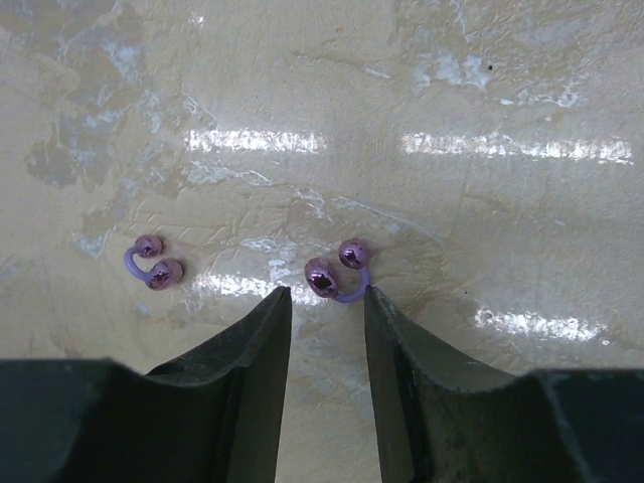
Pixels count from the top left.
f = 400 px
Operator: Range to point (x=261, y=102)? Roughly is fine. Reply in plain English.
Robot: The estimated depth of point (x=261, y=102) from the camera is 18 cm.
Operator: Measure how far point (x=198, y=142) and point (x=358, y=391) are from each other. Roughly is fine. Reply in plain English.
Robot: Between point (x=198, y=142) and point (x=358, y=391), the distance is 14 cm.
Operator: What's the distance to point (x=3, y=306) from the camera position? Roughly is fine. Reply in plain English.
Robot: The camera sees point (x=3, y=306) at a depth of 24 cm.
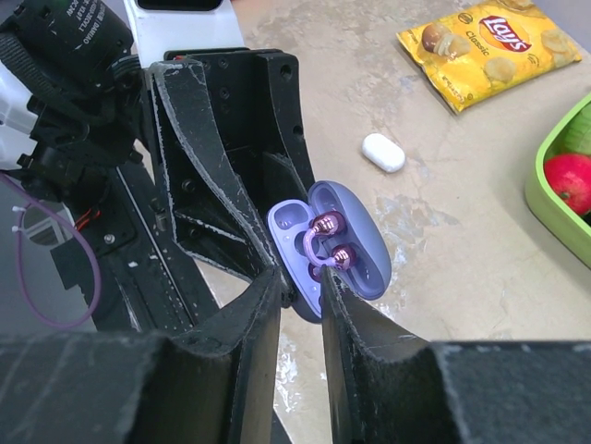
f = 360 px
Operator: Range to point (x=72, y=176)? Roughly is fine. Reply in plain English.
Robot: The estimated depth of point (x=72, y=176) from the camera is 44 cm.
Operator: Measure how far point (x=72, y=176) and point (x=426, y=38) are from each other. Roughly is fine. Reply in plain English.
Robot: Between point (x=72, y=176) and point (x=426, y=38), the distance is 55 cm.
Operator: What's the distance to point (x=499, y=283) from the camera position? Roughly is fine. Reply in plain English.
Robot: The camera sees point (x=499, y=283) at a depth of 47 cm.
